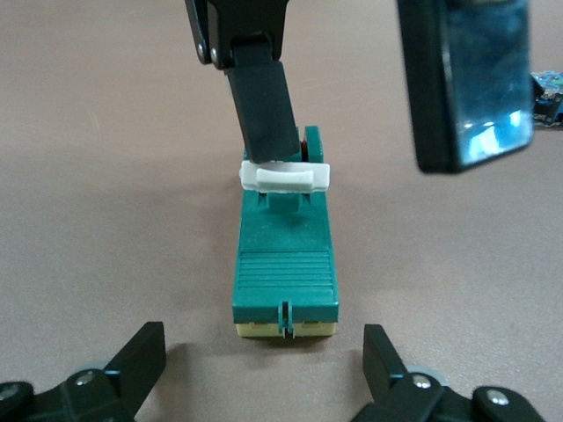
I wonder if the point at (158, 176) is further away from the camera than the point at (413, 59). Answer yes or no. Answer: Yes
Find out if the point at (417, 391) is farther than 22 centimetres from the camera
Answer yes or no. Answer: No
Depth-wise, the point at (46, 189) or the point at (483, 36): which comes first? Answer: point at (483, 36)
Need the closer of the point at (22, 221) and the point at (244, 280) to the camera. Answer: point at (244, 280)
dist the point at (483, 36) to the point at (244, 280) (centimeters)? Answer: 11.3
